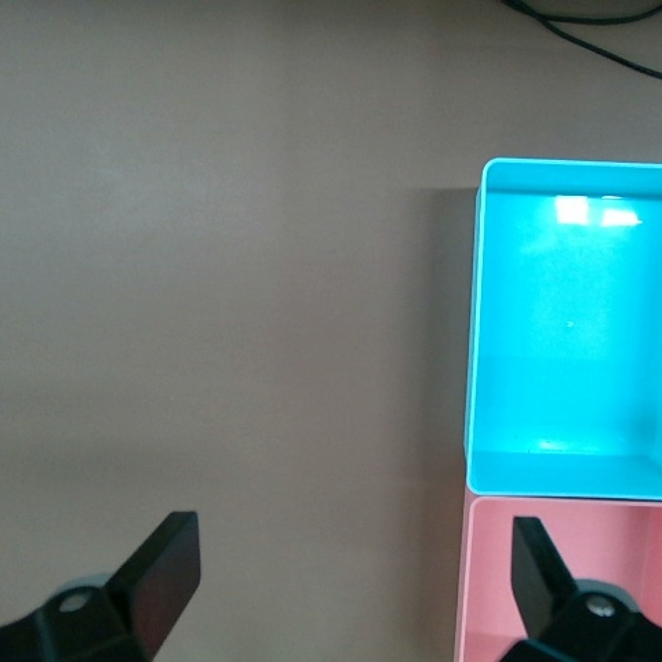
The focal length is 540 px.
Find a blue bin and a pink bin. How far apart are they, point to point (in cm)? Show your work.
Blue bin: at (604, 261), depth ≈ 59.4 cm
Pink bin: at (647, 548), depth ≈ 62.3 cm
Difference in the image plane ≈ 33.9 cm
Depth difference = 62.3 - 59.4 = 2.9 cm
Distance = √(difference in the image plane² + depth difference²) = √(33.9² + 2.9²) = 34.0 cm
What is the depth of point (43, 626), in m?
0.099
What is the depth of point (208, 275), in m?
0.596
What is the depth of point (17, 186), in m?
0.587
